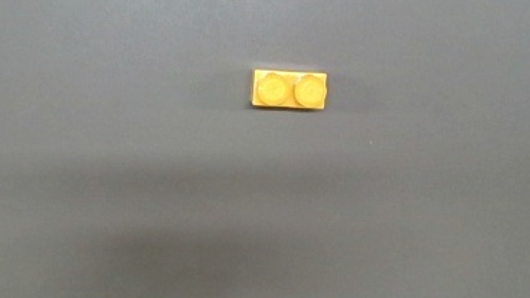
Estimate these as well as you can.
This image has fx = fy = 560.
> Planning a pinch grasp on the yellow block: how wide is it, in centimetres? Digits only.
3.1
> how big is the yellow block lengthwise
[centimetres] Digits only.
6.2
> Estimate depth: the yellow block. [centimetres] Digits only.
47.1
